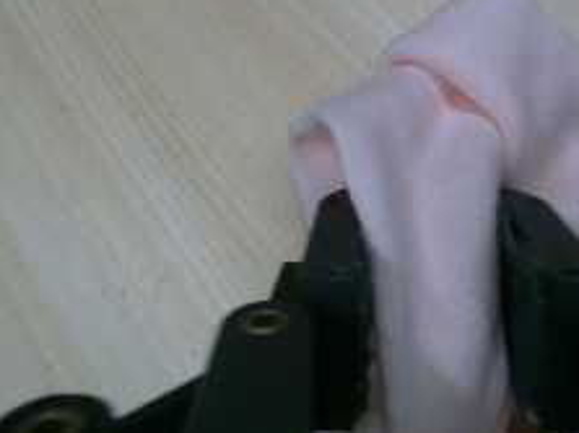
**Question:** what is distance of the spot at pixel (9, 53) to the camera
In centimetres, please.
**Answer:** 16 centimetres

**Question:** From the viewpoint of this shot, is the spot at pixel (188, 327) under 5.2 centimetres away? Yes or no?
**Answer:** no

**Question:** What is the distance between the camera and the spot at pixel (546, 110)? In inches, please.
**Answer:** 4 inches

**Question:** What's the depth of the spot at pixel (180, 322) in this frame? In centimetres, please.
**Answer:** 13 centimetres

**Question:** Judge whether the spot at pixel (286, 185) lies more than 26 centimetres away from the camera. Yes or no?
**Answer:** no

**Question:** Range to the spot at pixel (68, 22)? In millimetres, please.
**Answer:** 160 millimetres

